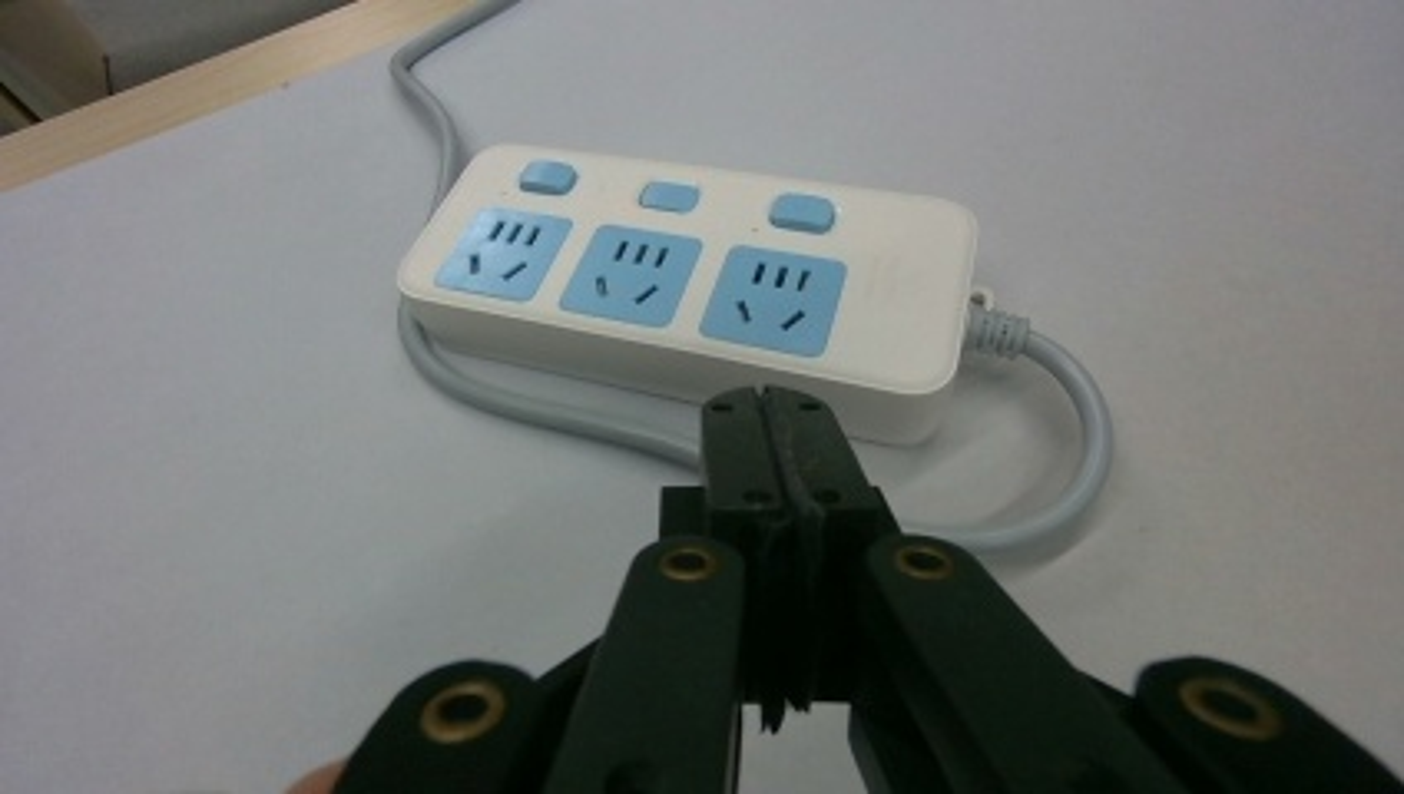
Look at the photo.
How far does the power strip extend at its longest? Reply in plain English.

The longest visible dimension of the power strip is 16.5 cm.

